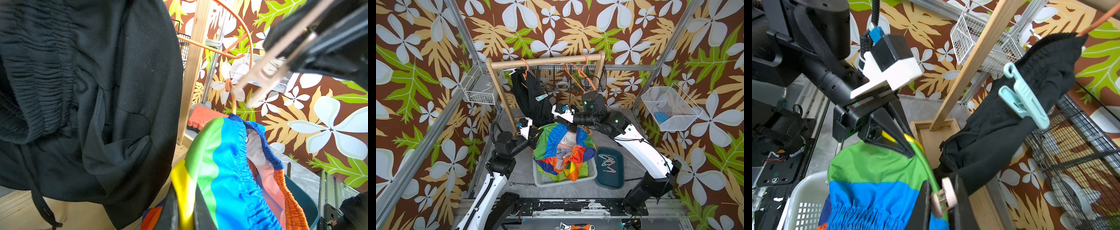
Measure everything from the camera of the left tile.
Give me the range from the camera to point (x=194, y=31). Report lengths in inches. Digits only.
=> 14.8
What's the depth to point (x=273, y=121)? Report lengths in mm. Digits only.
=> 710
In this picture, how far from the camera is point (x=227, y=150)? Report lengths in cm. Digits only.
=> 14.2
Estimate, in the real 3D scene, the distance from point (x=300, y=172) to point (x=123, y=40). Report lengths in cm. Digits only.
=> 80.4
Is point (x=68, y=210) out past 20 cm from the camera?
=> Yes.
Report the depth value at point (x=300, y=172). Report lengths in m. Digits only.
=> 0.578
